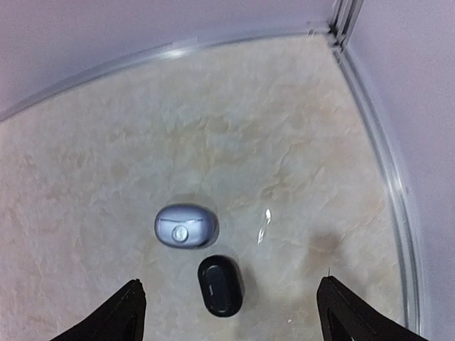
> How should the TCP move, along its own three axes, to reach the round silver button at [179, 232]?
1.9 in left, 2.6 in down, 4.8 in forward.
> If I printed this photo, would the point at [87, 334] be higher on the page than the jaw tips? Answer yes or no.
No.
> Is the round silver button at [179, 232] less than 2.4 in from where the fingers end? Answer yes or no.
No.
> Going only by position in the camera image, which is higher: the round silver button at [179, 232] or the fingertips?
The round silver button at [179, 232].
